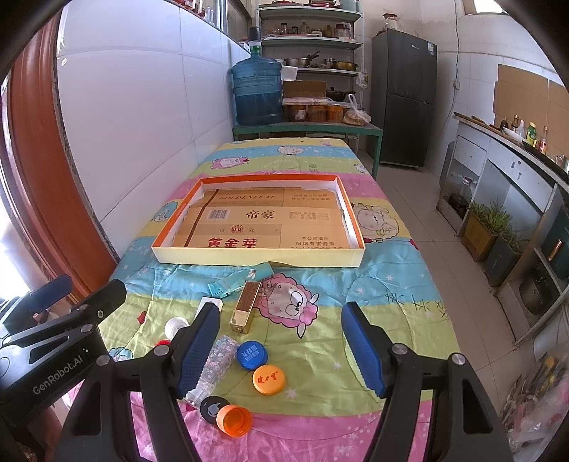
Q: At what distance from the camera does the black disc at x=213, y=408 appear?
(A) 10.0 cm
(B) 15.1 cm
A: B
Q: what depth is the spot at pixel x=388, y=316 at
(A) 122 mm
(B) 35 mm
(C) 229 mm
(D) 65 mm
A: C
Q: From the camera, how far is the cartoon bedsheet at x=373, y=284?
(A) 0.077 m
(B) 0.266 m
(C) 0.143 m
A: B
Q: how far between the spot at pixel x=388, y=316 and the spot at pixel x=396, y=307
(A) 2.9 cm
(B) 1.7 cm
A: B
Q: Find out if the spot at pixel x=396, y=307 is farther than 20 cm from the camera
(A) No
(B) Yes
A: B
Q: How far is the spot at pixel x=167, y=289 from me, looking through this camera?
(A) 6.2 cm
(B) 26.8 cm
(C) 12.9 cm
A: B
